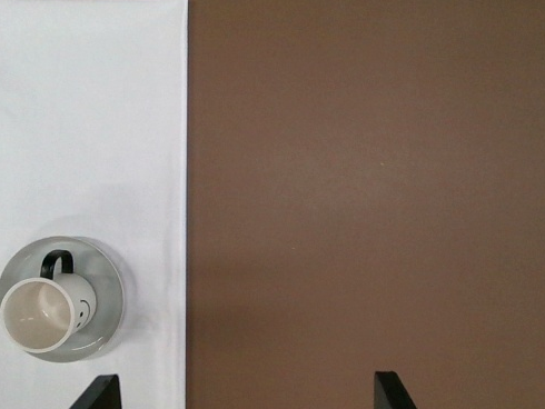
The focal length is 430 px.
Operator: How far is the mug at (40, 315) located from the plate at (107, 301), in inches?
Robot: 3.9in.
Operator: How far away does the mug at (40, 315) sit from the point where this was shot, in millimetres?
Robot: 619mm.
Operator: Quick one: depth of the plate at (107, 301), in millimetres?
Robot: 624mm.
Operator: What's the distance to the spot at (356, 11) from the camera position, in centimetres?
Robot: 62.7cm.
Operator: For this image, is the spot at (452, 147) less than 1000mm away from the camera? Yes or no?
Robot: Yes.
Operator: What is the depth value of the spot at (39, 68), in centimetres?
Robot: 63.5cm.
